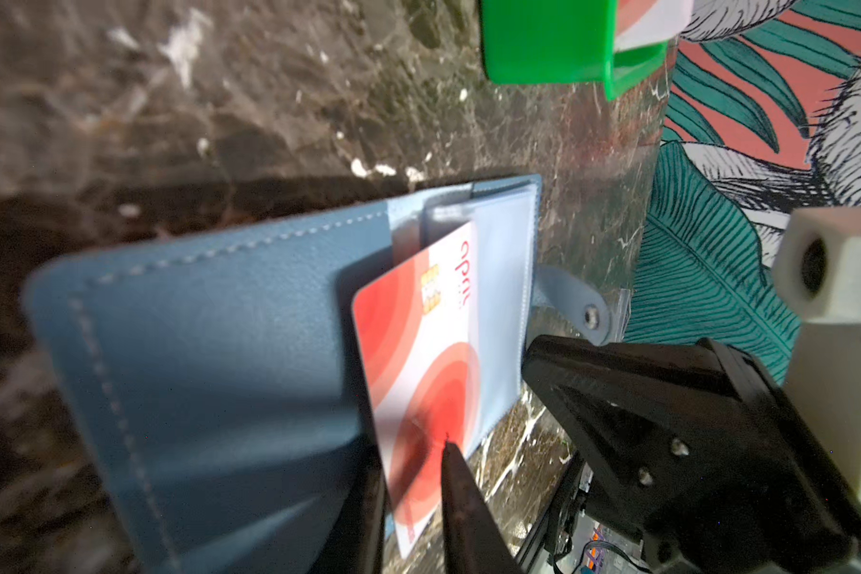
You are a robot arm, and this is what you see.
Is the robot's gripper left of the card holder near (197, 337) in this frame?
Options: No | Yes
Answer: No
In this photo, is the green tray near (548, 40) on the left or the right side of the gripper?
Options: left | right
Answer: right
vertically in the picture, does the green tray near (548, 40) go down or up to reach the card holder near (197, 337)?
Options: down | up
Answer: down
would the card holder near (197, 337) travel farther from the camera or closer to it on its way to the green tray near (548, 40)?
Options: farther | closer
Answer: farther
